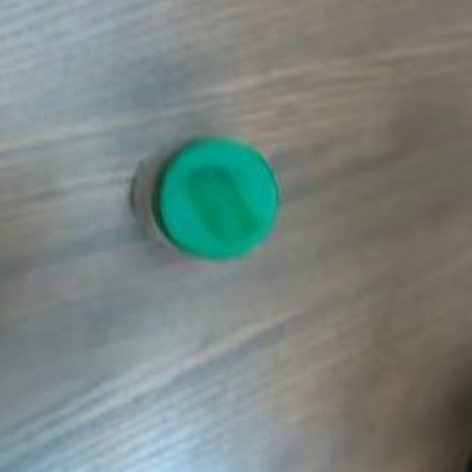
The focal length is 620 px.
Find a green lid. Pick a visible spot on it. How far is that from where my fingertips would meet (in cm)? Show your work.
Where the fingertips would meet: at (161, 450), depth ~ 9.5 cm
Green lid: at (214, 203), depth ~ 33.1 cm
Ahead = object depth - fingertip depth = 33.1 - 9.5 = 23.6 cm
Right of the fingertips ~ 2.6 cm
Down from the fingertips ~ -4.8 cm
Straight-line distance = sqrt(ahead**2 + right**2 + down**2) = sqrt(23.6**2 + 2.6**2 + (-4.8)**2) = 24.2 cm
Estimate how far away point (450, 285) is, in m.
0.468
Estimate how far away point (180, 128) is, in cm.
40.8
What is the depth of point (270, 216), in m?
0.340
